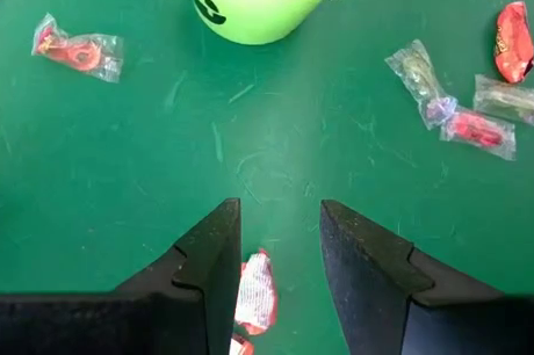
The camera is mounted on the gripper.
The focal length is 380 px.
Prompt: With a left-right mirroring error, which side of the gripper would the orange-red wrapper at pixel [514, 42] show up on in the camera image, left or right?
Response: left

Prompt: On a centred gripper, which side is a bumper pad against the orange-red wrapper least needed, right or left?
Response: left

